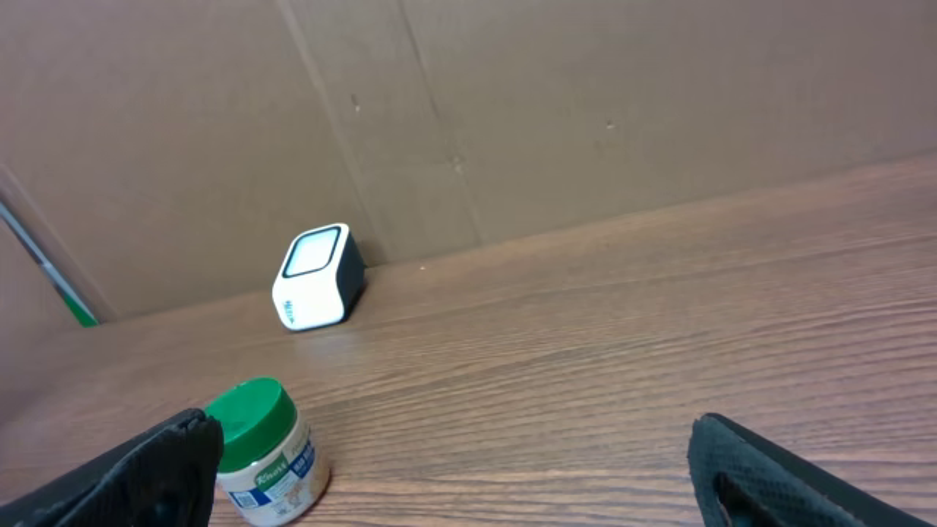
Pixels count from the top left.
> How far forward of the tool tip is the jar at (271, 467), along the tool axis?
Estimated 15.0 cm.
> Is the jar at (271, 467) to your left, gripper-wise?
yes
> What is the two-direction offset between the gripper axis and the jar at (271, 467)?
Shift 12.6 cm to the left and 17.7 cm down.
